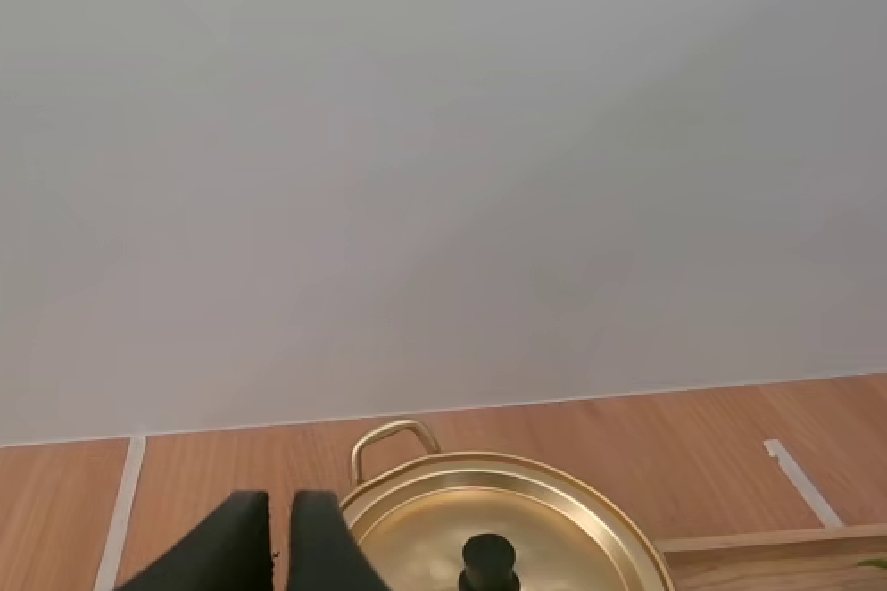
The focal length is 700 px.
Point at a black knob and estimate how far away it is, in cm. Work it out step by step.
Position in the image: (489, 582)
Edge pixels: (463, 573), (513, 573)
Size in the image = 513 - 463 = 50 px
Real size ≈ 2.1 cm
Depth = focal length × real size / size in the image = 700 × 2.1 / 50 = 29.4 cm
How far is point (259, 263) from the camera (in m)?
0.434
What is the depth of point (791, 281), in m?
0.468
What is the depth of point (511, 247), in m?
0.439
